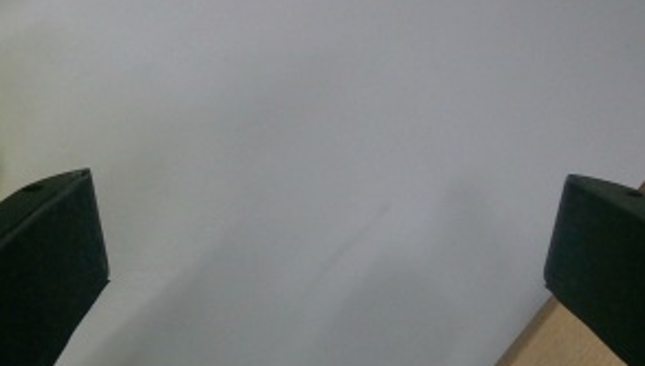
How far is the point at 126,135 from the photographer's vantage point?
0.141 metres

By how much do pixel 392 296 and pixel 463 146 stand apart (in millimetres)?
51

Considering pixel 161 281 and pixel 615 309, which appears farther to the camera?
pixel 161 281

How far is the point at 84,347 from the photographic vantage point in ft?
0.363

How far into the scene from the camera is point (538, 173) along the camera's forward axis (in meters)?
0.141

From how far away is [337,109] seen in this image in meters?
0.149

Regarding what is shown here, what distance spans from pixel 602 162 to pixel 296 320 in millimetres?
100

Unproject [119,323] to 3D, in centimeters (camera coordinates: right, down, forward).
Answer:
(-5.0, 3.5, 11.4)

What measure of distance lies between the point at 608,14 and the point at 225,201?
0.147 metres

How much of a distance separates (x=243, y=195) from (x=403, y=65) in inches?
2.71

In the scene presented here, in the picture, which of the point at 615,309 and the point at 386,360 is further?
the point at 386,360

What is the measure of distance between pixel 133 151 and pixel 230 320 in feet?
0.194

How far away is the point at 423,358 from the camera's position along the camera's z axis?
0.374ft

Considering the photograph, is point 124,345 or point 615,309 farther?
point 124,345

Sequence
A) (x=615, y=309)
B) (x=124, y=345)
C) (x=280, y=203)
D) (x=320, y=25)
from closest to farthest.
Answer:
1. (x=615, y=309)
2. (x=124, y=345)
3. (x=280, y=203)
4. (x=320, y=25)

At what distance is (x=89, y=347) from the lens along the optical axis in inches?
4.35

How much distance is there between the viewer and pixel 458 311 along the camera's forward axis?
12.0 centimetres

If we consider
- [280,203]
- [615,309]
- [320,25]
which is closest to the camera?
[615,309]

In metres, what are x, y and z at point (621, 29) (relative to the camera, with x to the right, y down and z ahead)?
(0.102, -0.052, 0.171)

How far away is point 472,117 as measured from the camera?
0.150 meters

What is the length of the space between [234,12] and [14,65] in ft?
0.246

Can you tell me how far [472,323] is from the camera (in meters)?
0.119

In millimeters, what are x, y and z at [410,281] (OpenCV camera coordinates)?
(22, 25, 123)
